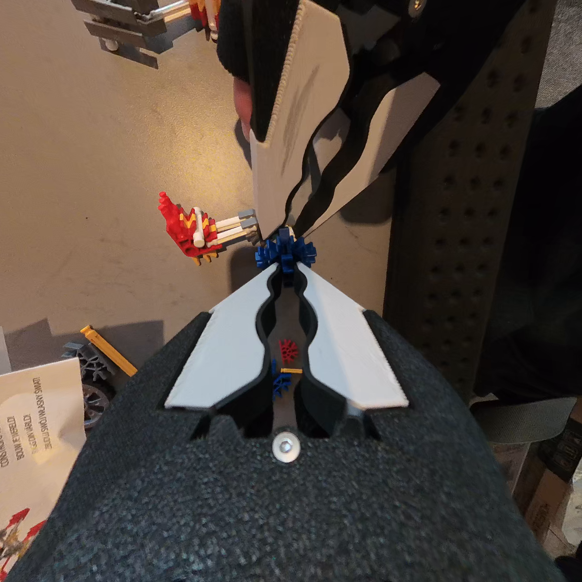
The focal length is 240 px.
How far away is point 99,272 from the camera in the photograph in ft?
0.539

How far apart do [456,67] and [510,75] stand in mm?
123

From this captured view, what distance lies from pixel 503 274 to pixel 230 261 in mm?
273

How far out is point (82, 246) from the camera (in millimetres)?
159

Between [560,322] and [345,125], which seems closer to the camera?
[345,125]

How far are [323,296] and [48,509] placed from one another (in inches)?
5.55

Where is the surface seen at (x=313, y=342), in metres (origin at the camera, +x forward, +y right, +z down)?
(0.082, 0.008, 0.017)

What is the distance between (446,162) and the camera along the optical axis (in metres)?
0.170

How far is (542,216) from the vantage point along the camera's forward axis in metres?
0.226

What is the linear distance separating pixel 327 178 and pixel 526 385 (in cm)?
43.8

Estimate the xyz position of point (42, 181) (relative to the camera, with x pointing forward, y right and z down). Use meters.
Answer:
(0.145, -0.148, -0.065)

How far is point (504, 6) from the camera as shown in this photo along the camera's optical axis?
82mm

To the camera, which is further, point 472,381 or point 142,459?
point 472,381

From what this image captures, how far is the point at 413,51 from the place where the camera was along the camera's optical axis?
0.091 meters

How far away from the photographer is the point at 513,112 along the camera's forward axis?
17.2cm

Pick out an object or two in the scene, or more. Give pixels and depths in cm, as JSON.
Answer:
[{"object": "red-yellow-white rod assembly", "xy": [201, 228], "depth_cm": 14.4}]

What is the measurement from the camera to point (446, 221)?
0.182 metres
